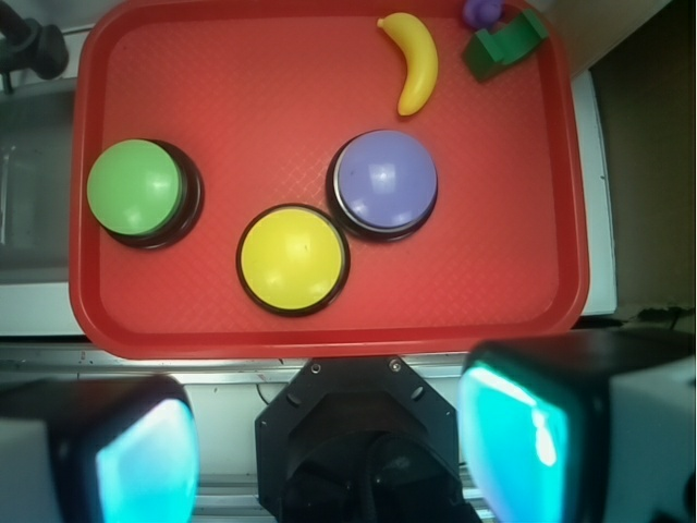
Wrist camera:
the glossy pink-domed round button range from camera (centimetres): No glossy pink-domed round button in this image.
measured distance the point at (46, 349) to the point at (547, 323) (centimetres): 40
